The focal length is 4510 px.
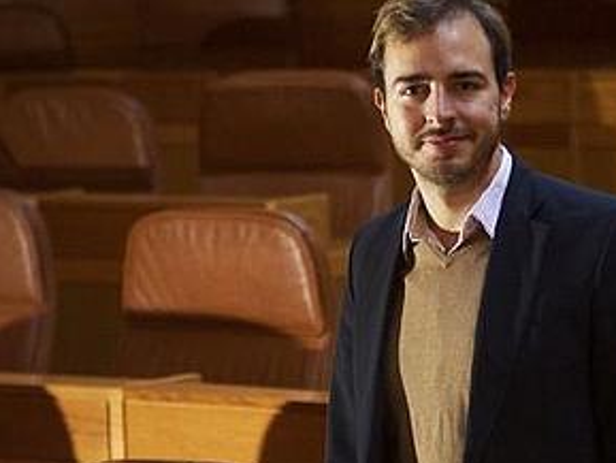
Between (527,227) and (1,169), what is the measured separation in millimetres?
7739

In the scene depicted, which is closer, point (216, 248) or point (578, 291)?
point (578, 291)

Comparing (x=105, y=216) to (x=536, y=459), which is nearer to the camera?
(x=536, y=459)

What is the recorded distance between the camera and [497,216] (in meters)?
3.89

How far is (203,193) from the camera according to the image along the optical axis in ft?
37.6

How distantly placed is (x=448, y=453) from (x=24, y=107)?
25.6 ft

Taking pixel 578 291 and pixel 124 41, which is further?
pixel 124 41

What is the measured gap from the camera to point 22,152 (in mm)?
11567

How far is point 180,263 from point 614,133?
4344 mm

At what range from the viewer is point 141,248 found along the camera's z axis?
328 inches

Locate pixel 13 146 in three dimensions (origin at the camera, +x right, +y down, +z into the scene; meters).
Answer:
(-0.76, -0.22, 11.57)

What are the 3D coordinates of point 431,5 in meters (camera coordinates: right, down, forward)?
(0.11, -0.19, 3.84)

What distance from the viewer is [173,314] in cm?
830

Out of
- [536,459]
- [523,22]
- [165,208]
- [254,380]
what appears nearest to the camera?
[536,459]

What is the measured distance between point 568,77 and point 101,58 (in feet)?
10.8

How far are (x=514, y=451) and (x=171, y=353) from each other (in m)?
4.51

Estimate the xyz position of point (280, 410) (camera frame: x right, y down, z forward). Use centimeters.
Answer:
(-4, 26, 656)

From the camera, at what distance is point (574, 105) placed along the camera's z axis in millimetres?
12584

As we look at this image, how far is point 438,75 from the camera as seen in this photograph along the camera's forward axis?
382cm

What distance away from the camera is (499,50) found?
3.87 metres

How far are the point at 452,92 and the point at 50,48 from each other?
11.3m

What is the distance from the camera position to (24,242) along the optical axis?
868cm

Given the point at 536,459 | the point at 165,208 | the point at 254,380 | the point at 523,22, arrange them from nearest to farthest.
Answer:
the point at 536,459, the point at 254,380, the point at 165,208, the point at 523,22
